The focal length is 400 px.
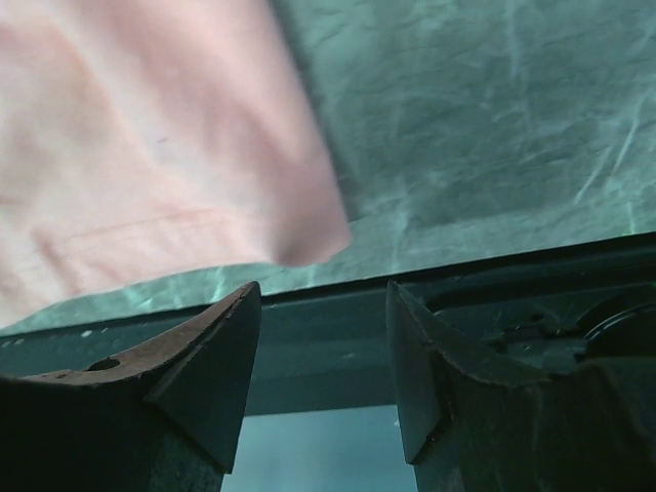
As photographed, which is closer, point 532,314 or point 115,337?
point 532,314

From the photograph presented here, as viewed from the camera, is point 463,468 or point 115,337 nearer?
point 463,468

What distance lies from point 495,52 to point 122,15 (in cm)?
11.2

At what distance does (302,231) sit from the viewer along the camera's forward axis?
173 mm

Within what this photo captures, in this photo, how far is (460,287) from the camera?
0.622 feet

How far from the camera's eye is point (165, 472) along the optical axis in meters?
0.073

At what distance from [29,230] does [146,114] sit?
0.302 ft

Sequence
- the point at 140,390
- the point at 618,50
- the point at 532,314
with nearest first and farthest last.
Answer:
the point at 140,390
the point at 618,50
the point at 532,314

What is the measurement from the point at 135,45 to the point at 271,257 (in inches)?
3.67

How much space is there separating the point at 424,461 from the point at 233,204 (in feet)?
0.369

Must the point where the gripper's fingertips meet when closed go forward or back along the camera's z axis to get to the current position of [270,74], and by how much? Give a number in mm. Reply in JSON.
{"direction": "back", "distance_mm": 21}

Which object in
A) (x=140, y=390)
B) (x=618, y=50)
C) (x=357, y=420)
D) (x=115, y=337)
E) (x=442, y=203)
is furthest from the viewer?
(x=357, y=420)

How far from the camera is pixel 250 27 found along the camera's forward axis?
11.9 centimetres

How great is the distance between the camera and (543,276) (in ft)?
0.595

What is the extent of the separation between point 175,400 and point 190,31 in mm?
105

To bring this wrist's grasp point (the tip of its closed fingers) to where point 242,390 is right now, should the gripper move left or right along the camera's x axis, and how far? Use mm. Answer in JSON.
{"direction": "left", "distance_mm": 23}

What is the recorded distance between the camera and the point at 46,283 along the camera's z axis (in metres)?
0.192

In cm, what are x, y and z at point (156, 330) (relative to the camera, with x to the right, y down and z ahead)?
(-10.3, 5.0, 23.1)

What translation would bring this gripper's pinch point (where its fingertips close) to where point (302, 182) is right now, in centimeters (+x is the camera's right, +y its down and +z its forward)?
(-0.7, -4.2, 0.6)

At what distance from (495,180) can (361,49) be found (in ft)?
0.225

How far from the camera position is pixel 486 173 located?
14.8cm

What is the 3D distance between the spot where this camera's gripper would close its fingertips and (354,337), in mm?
80

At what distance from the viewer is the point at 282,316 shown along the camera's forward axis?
0.212 metres

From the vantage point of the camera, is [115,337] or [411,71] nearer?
[411,71]

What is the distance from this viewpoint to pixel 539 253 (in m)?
0.174

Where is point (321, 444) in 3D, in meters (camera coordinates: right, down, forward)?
(-0.012, 0.161, 0.323)

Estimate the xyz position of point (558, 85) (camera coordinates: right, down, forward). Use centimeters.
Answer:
(6.9, -4.9, 12.5)
